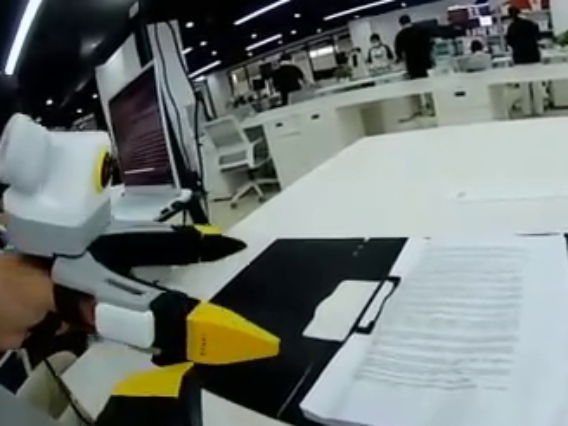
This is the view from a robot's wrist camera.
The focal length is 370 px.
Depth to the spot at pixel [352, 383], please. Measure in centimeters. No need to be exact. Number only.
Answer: 29
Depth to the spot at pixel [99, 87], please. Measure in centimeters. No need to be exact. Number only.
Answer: 462
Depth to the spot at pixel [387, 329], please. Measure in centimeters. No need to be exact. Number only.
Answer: 33
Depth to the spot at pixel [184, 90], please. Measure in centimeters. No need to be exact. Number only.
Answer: 492
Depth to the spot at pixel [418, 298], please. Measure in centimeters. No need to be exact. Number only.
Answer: 36
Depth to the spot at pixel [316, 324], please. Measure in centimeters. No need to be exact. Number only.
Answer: 40
